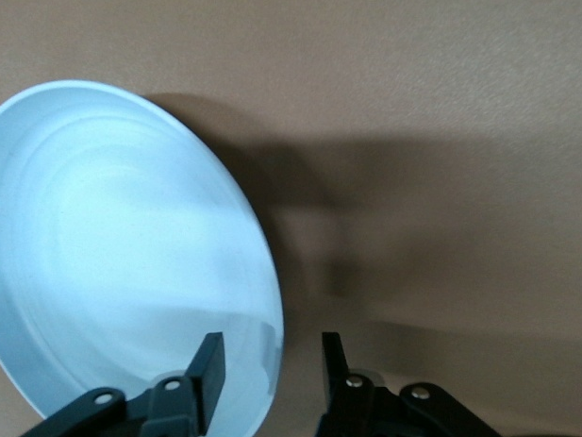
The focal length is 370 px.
How far off is the point at 29,189 from whoever took this picture? (Unit: cm) Roughly is fine.

About 21 cm.

closest to cam between the point at 344,186 and the point at 157,235?

The point at 344,186.

hey which is further back, the point at 214,246 or the point at 559,244

The point at 214,246.

Identify the one closer to the camera: the point at 484,128 or the point at 312,137.

The point at 484,128.

How far is the point at 559,244 to the point at 29,189? (Unit: cm) Roughly is fine.

About 26 cm.

